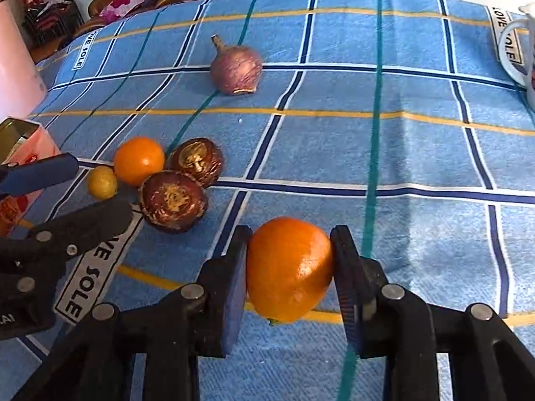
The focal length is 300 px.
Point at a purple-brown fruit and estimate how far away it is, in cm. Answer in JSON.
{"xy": [235, 69], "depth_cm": 25.5}
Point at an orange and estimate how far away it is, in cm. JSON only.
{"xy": [289, 253], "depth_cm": 10.2}
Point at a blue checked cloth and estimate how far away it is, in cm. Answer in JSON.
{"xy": [384, 118], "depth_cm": 22.2}
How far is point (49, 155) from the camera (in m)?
0.22
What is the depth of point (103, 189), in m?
0.19
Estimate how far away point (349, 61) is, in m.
0.29
